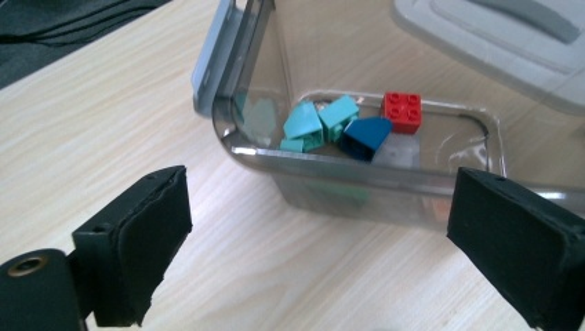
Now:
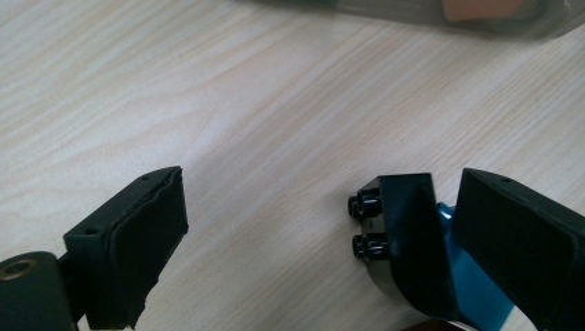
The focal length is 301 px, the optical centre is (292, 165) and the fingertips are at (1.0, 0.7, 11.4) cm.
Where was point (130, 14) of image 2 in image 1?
[233, 216]
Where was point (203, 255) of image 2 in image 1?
out of view
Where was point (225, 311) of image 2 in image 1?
out of view
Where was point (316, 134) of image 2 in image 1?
[350, 301]
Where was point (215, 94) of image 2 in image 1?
[287, 273]
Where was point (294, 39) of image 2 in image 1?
[333, 233]
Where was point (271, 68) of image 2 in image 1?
[320, 254]
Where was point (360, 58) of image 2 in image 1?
[376, 247]
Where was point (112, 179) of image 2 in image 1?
out of view
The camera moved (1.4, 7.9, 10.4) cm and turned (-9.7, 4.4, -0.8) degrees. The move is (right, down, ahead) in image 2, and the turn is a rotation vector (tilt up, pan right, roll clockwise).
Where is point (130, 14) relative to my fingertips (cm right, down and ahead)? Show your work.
In image 1: (233, 216)
Lens distortion: small
With the camera's turn undone = (233, 216) rotated by (9.7, -4.4, 0.8) degrees = (209, 164)
Parallax in y = 164 − 14 = 150 px
Pixels from centre = 164 − 165 = -1 px
Depth = (focal length × move down − pixels from centre × move ahead) ÷ parallax = (301 × 7.9 − (-1) × 10.4) ÷ 150 = (2377.9 − (-10.4)) ÷ 150 = 2388.3 ÷ 150 = 15.9 cm
Right of the camera ≈ -8.7 cm
Down from the camera ≈ -8.1 cm
From the fingertips = (right, down, depth) − fingertips = (-8.7, -8.1, 15.9) − (1.0, 0.7, 11.4) = (-9.7, -8.8, 4.5) cm
Between the fingers? no
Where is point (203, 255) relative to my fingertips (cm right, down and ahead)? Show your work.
In image 1: out of view, so can't triangulate
Depth ≈ 12.6 cm
Right of the camera = (x − centre x) × depth ÷ focal length = (203 − 292) × 12.6 ÷ 301 = -3.7 cm
Down from the camera = (y − centre y) × depth ÷ focal length = (255 − 165) × 12.6 ÷ 301 = 3.8 cm
From the fingertips = (right, down, depth) − fingertips = (-3.7, 3.8, 12.6) − (1.0, 0.7, 11.4) = (-4.7, 3.1, 1.2) cm
Between the fingers? no
